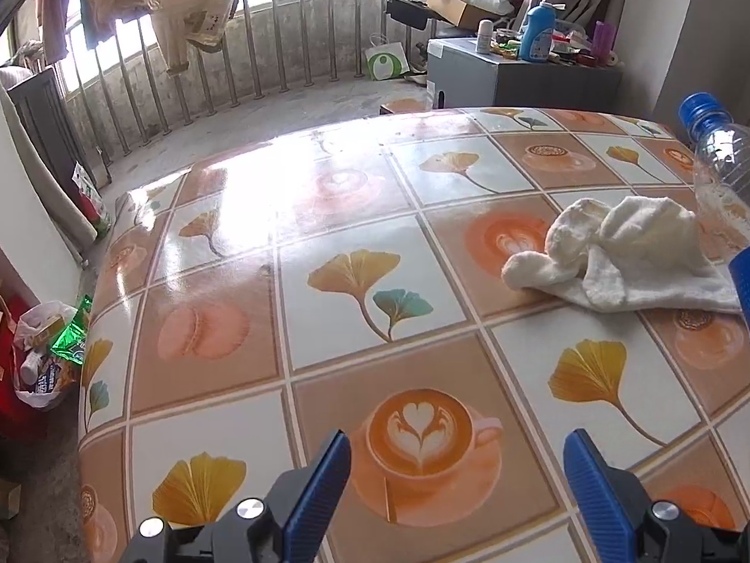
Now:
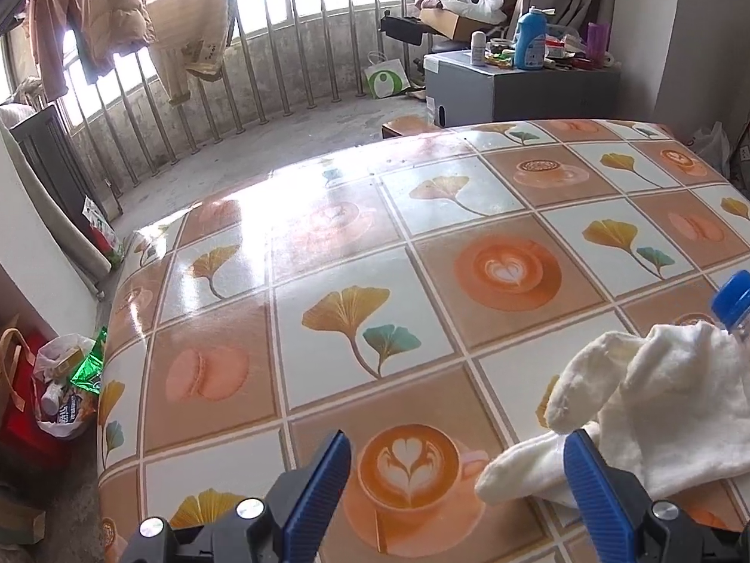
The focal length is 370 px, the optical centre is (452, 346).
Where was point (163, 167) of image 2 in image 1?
[155, 137]
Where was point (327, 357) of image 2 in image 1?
[334, 317]
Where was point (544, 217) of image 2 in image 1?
[553, 199]
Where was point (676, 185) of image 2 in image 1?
[678, 182]
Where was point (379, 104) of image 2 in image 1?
[376, 86]
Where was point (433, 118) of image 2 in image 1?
[432, 103]
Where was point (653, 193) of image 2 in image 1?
[656, 188]
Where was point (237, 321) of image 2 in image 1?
[238, 279]
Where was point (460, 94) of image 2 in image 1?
[462, 80]
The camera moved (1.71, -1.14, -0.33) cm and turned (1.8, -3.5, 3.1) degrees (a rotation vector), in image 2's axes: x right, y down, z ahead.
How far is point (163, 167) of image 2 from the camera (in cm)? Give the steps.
Same point in image 1: (155, 137)
Lens distortion: too large to triangulate
Estimated depth: about 150.3 cm
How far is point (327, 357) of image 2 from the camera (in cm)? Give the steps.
Same point in image 1: (334, 317)
Lens distortion: small
With the camera's turn undone = (334, 317) rotated by (-1.8, 3.5, -3.1) degrees = (358, 335)
Shift in x = 358 - 327 = 31 px
Pixels from centre = 358 - 452 = -94 px
Depth = (focal length * move right - pixels from centre * move ahead) / shift = (370 * 1.71 - (-94) * (-0.33)) / 31 = (632.7 - 31.02) / 31 = 601.68 / 31 = 19.4 cm
